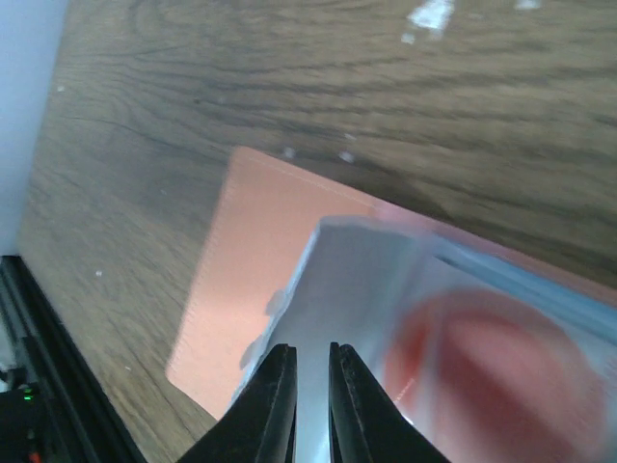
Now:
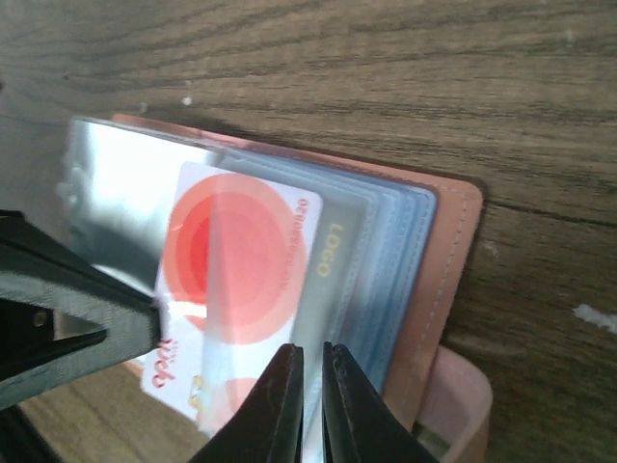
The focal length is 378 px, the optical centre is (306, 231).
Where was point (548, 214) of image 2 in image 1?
out of view
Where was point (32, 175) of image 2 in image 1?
[150, 192]
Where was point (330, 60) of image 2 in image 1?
[555, 150]
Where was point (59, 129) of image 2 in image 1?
[184, 153]
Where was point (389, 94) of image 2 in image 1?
out of view
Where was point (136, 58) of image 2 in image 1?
[283, 97]
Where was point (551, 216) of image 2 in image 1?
out of view
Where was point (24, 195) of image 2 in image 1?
[139, 210]
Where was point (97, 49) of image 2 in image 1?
[236, 79]
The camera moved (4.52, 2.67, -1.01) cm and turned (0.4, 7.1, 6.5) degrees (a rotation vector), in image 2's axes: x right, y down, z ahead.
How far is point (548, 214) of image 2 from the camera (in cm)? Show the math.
In image 1: out of view, so can't triangulate
Estimated depth ≈ 8.5 cm
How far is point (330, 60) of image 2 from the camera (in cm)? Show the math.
In image 1: (555, 150)
Lens distortion: small
With the camera's turn undone = (555, 150) rotated by (-0.4, -7.1, -6.5) degrees = (483, 135)
Parallax in x = 483 - 330 = 153 px
Pixels from centre = 483 - 306 = 177 px
Depth = (focal length · move right - pixels from centre · move ahead) / parallax = (378 · 4.52 - 177 · (-1.01)) / 153 = (1708.56 - (-178.77)) / 153 = 1887.33 / 153 = 12.3 cm
